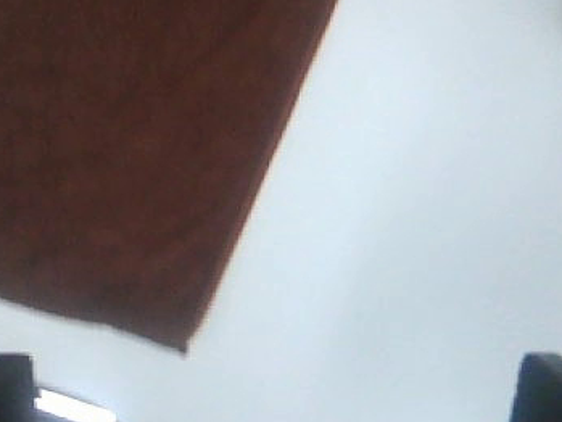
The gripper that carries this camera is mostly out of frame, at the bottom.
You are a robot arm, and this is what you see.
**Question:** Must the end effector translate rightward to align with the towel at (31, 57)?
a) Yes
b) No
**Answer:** b

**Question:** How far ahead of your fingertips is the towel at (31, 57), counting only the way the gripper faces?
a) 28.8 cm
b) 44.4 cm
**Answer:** a

